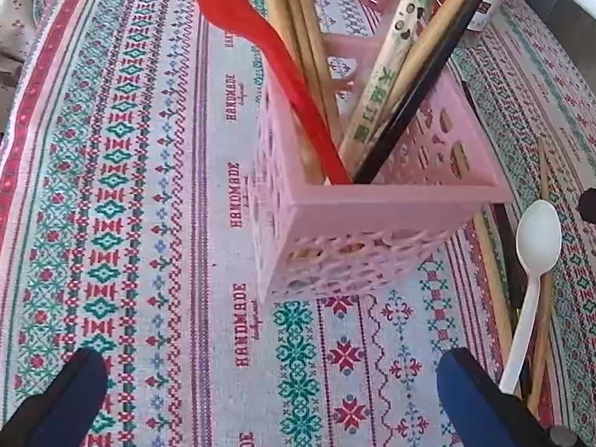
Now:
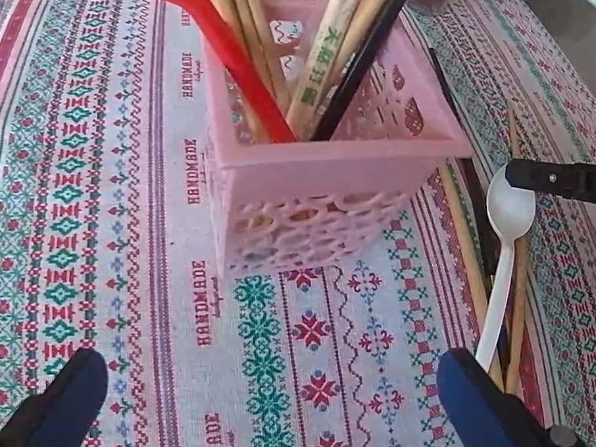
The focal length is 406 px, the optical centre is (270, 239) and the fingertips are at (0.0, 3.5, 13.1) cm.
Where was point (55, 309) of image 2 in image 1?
[94, 322]
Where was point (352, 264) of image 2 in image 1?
[386, 293]
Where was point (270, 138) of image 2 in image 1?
[325, 174]
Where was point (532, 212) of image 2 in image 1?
[558, 248]
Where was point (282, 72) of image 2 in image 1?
[336, 107]
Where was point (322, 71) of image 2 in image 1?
[374, 109]
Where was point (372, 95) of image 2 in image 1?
[416, 134]
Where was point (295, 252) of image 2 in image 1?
[335, 281]
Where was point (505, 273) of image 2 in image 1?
[531, 308]
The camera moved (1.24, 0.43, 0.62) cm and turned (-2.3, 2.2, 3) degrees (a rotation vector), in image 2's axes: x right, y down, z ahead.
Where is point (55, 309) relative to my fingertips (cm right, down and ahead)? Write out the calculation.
Same point in image 1: (94, 322)
Lens distortion: too large to triangulate
Depth ≈ 16.7 cm
Right of the camera ≈ -9.9 cm
Down from the camera ≈ 3.2 cm
From the fingertips = (right, down, depth) - fingertips = (-9.9, 3.2, 16.7) - (0.0, 3.5, 13.1) = (-9.9, -0.3, 3.6) cm
Between the fingers? no
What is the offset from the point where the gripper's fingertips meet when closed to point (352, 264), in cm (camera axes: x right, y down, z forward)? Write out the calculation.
Same point in image 1: (386, 293)
Lens distortion: too large to triangulate
Depth ≈ 20.2 cm
Right of the camera = (x - centre x) × depth / focal length = (352 - 270) × 20.2 / 406 = 4.1 cm
Down from the camera = (y - centre y) × depth / focal length = (264 - 239) × 20.2 / 406 = 1.2 cm
From the fingertips = (right, down, depth) - fingertips = (4.1, 1.2, 20.2) - (0.0, 3.5, 13.1) = (4.1, -2.3, 7.1) cm
Between the fingers? no
